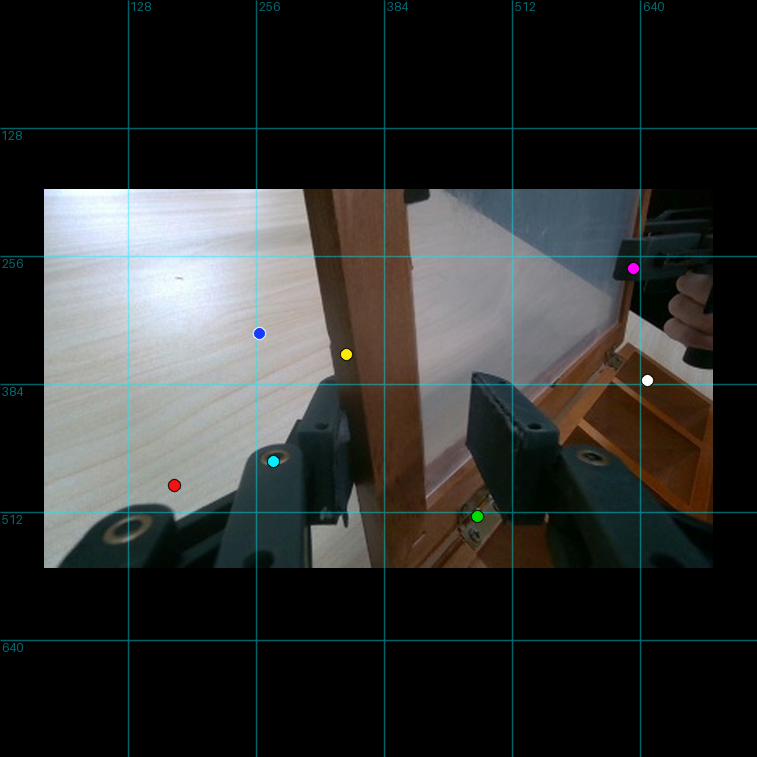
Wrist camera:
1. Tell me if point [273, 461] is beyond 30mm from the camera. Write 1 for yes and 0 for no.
1
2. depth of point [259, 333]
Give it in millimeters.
216
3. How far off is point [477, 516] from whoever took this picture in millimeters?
113
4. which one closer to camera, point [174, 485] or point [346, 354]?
point [346, 354]
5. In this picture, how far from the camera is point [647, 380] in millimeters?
232
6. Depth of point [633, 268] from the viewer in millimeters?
198
